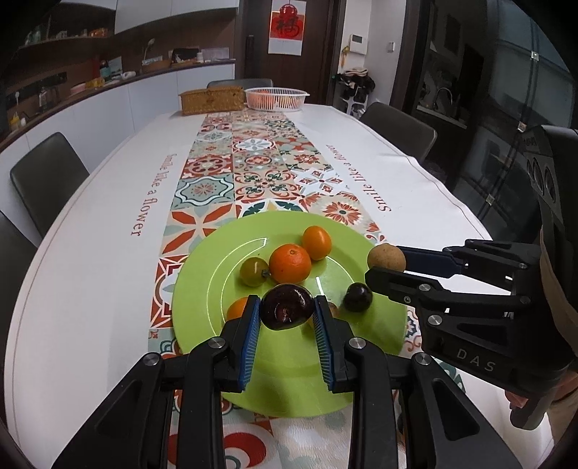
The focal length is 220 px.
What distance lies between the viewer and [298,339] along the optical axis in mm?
177

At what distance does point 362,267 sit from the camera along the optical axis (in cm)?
22.6

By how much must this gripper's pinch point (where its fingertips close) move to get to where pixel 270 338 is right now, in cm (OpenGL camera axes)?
(-1.3, -4.4, -4.5)

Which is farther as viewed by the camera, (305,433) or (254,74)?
(254,74)

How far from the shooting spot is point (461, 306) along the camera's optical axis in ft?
0.257

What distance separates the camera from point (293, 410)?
0.123 m

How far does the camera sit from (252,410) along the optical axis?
120 millimetres

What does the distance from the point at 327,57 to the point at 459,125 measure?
5.404 ft

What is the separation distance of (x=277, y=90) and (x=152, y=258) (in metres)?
0.962

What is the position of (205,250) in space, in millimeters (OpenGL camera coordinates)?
(-83, -6, -217)

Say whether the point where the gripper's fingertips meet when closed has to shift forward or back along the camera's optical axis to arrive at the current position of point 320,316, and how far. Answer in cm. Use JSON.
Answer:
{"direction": "back", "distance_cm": 2.8}

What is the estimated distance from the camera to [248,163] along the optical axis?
0.401m

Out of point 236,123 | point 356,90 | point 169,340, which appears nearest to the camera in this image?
point 169,340

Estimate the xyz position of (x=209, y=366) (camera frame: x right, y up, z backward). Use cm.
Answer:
(-2.6, -4.1, -6.4)

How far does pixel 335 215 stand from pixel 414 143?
0.468 metres

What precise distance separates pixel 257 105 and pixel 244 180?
0.596 meters

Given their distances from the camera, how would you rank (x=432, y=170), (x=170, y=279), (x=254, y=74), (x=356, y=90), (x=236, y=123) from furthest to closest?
(x=432, y=170) > (x=254, y=74) > (x=356, y=90) > (x=236, y=123) > (x=170, y=279)

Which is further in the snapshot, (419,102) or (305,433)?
(419,102)

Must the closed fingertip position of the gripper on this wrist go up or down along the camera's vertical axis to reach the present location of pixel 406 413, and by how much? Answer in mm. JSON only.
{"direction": "down", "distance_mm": 23}

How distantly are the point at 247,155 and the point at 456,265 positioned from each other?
0.416 metres

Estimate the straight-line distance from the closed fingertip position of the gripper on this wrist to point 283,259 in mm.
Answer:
70

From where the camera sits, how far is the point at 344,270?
0.231 meters

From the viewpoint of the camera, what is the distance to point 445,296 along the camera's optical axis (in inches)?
3.46

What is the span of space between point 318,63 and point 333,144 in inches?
77.95

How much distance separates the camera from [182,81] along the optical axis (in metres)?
1.230

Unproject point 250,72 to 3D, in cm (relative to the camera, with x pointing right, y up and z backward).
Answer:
(-35.1, 167.0, -164.6)

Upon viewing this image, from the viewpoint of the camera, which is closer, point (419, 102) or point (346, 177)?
point (346, 177)
